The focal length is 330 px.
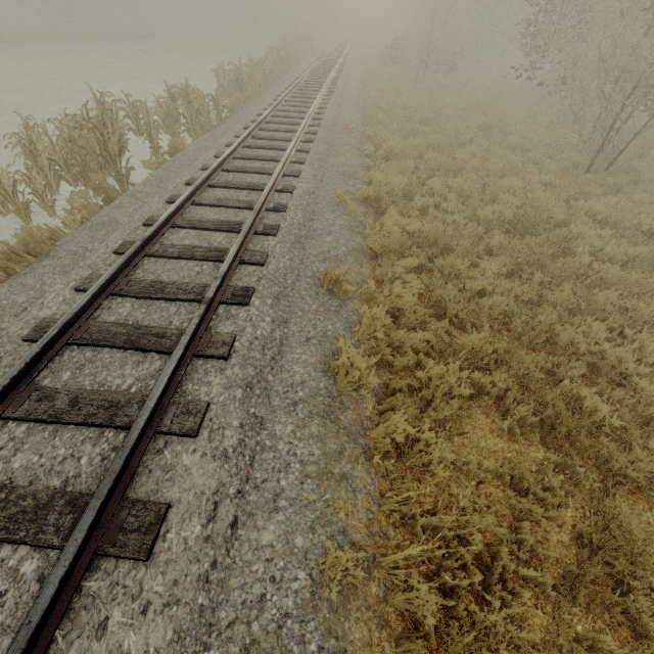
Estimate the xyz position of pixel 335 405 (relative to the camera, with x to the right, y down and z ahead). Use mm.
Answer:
(99, 889, 3717)

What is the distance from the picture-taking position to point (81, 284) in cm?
470

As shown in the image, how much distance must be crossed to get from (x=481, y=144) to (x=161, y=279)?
41.1ft

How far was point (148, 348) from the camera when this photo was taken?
3.89 m

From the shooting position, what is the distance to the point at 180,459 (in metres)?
3.02

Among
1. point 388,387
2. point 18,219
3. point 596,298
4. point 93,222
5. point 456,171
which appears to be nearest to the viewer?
point 388,387

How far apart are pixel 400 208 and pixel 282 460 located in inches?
255

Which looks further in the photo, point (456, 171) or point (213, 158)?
point (456, 171)

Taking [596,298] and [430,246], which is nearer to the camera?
[596,298]

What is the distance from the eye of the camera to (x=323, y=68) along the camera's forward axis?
2316cm

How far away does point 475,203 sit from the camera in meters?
8.53

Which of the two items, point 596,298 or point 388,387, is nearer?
point 388,387

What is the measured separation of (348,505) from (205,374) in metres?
2.06

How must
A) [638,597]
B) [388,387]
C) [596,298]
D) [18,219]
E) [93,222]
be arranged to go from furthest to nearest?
[18,219], [93,222], [596,298], [388,387], [638,597]

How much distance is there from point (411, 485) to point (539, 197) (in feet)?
25.9

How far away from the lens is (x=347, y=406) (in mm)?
3746

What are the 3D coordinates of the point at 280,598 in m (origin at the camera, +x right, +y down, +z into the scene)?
(-0.35, 2.04, 2.46)

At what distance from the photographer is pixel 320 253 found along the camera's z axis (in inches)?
234

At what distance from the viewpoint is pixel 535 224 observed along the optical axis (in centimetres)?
777

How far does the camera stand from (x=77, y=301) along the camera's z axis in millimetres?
4168
